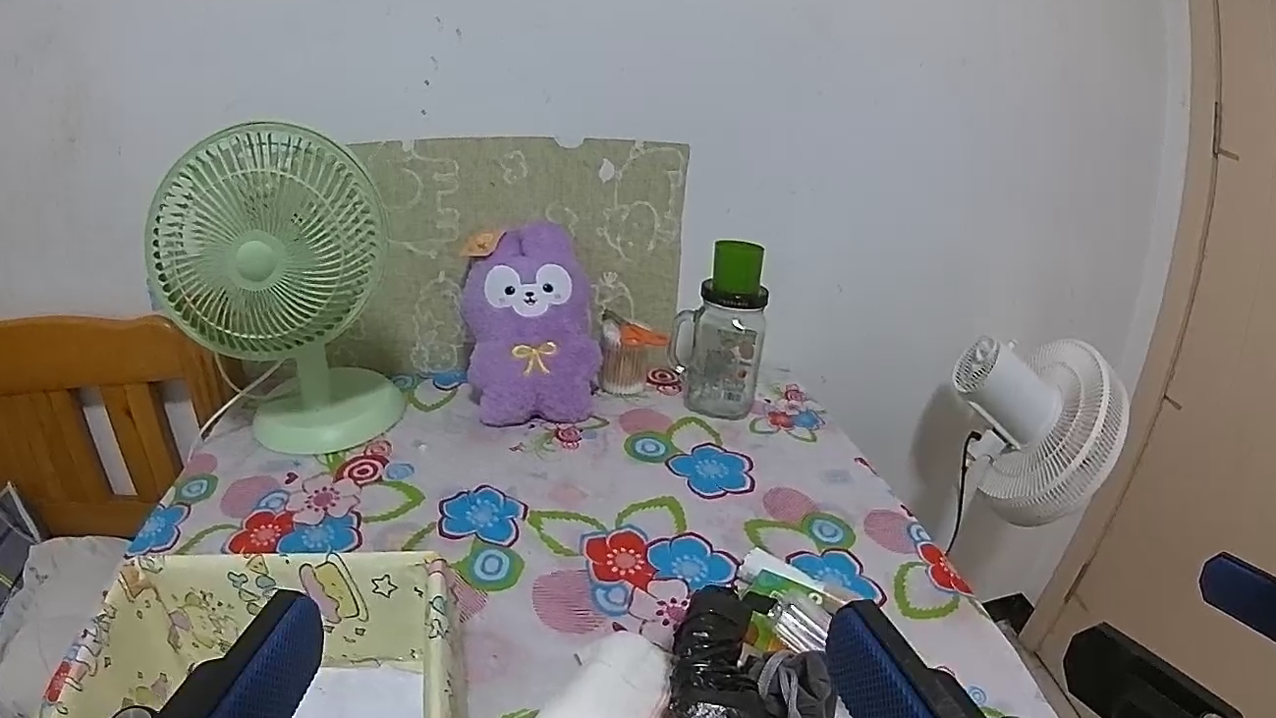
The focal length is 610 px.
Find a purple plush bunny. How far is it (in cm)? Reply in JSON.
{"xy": [531, 335], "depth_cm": 60.7}
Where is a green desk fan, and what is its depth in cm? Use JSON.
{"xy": [271, 276], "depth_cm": 43.8}
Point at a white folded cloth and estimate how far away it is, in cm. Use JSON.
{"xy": [602, 707], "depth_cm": 30.7}
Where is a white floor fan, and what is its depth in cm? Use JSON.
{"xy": [1046, 423], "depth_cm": 64.6}
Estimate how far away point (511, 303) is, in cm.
61.2
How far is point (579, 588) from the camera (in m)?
0.42
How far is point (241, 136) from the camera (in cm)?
39.0
